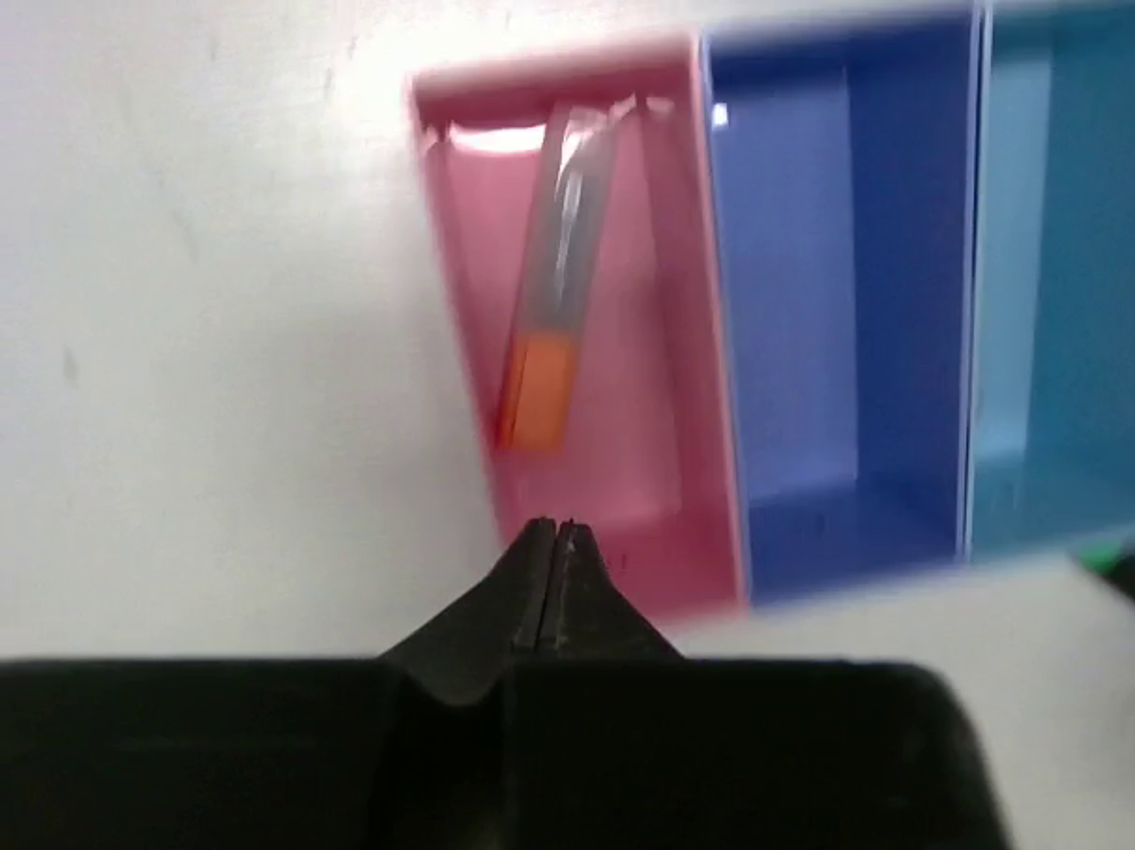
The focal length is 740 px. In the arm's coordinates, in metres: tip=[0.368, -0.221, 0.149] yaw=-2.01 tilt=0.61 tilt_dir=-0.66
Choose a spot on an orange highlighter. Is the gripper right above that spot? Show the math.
Orange highlighter: at (581, 135)
Where the gripper would land: (523, 410)
Error right in the image: about 0.021 m
Error up in the image: about 0.091 m
Image right, in the arm's axes = (cos(yaw), sin(yaw)) = (cos(-2.01), sin(-2.01)) = (-0.425, -0.905)
Image up, in the arm's axes = (-sin(yaw), cos(yaw)) = (0.905, -0.425)
Move = error right * image right + error up * image up = 0.021 * (-0.425, -0.905) + 0.091 * (0.905, -0.425) = (0.073, -0.058) m
New position = tip + move = (0.368, -0.221) + (0.073, -0.058) = (0.441, -0.279) m
Distance to move = sqrt(0.073^2 + (-0.058)^2) = 0.093 m
Lined up (within 0.02 m)? 0.093 >= 0.02, so no
